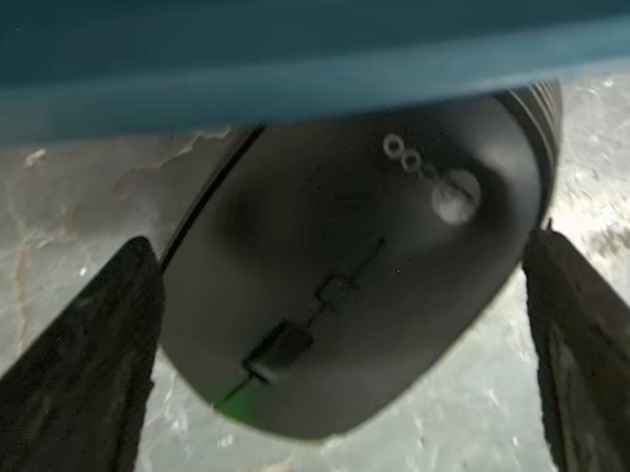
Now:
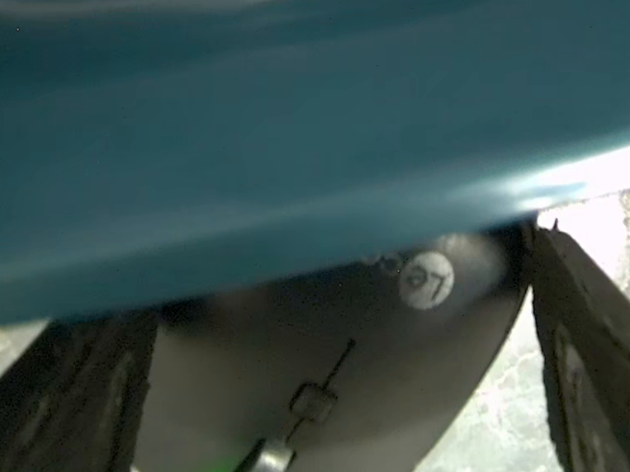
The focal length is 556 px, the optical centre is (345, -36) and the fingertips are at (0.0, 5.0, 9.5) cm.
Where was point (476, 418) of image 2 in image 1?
[500, 338]
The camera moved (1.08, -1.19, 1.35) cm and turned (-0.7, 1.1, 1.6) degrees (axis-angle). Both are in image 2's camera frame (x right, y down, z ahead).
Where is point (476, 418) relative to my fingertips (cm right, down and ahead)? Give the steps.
Match in image 1: (500, 338)
Lens distortion: small
Without the rotation = (500, 338) rotated by (0.7, -1.1, -1.6) degrees = (497, 322)
Disparity in y = 322 − 418 = -96 px
Pixels from centre = 322 − (-36) = 358 px
Depth = (focal length × move down − pixels from centre × move ahead) / disparity = (556 × (-1.19) − 358 × 1.35) / (-96) = (-661.64 − 483.3) / (-96) = -1144.94 / (-96) = 11.9 cm
Right of the camera ≈ 2.8 cm
Down from the camera ≈ 9.1 cm
From the fingertips = (right, down, depth) − fingertips = (2.8, 9.1, 11.9) − (0.0, 5.0, 9.5) = (2.8, 4.1, 2.4) cm
Between the fingers? no
